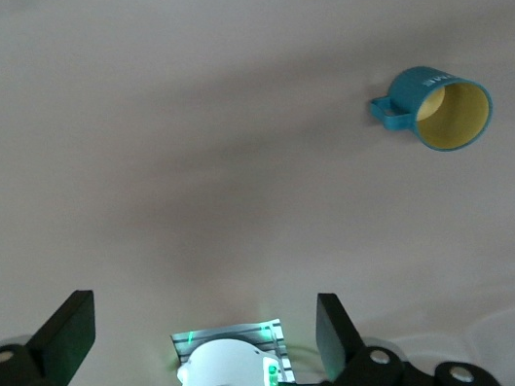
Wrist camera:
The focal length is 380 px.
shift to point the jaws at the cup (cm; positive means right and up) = [+28.6, +9.6]
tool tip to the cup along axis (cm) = 32.9
